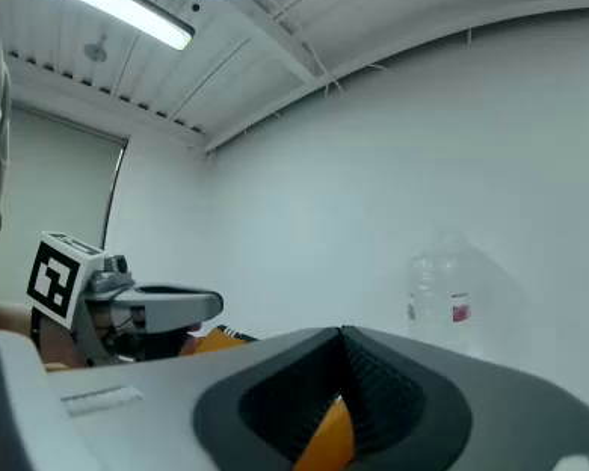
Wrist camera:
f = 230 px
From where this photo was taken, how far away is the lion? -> The camera can't see the lion from here.
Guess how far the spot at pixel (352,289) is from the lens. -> 1334 millimetres
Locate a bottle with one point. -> (440,287)
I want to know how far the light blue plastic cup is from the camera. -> I can't find the light blue plastic cup in this picture.
